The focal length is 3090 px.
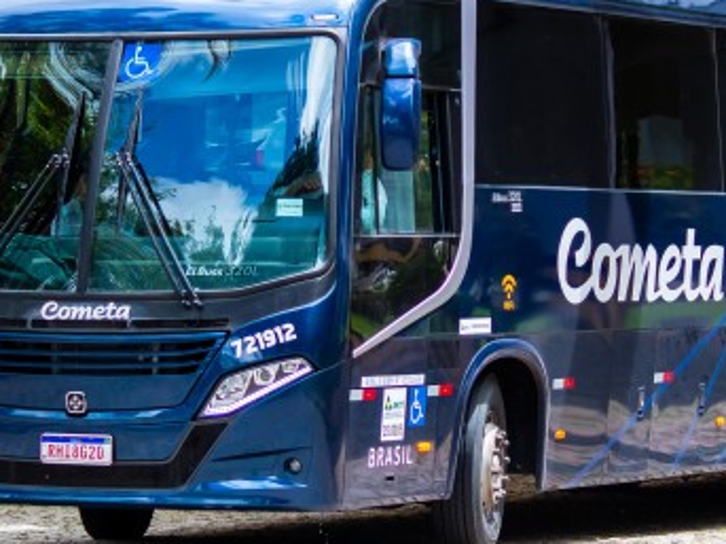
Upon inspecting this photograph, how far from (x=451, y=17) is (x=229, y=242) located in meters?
1.85

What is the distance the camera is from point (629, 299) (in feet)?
53.5

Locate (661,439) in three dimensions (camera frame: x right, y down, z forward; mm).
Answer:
(1610, 902, 16618)

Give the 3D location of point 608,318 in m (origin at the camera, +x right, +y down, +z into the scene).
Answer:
(1.28, 0.24, 16.11)

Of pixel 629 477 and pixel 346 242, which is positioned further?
pixel 629 477

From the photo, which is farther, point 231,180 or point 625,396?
point 625,396

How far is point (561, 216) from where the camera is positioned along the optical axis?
1562 cm

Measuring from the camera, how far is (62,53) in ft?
46.8

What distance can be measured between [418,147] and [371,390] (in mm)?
1177

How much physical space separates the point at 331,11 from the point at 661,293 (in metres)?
3.39

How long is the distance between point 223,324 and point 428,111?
67.1 inches

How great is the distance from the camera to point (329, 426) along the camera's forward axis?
1371 centimetres

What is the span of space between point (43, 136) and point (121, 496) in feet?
5.62

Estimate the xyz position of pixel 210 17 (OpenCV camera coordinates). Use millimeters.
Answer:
(-691, -1152, 14024)

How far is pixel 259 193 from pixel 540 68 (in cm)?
230

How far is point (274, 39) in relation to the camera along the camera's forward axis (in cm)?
1401

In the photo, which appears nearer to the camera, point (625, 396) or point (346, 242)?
point (346, 242)

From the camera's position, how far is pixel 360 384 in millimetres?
13930

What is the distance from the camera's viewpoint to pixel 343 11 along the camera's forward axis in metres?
14.0

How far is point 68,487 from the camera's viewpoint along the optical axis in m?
13.7

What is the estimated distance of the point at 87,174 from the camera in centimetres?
1395
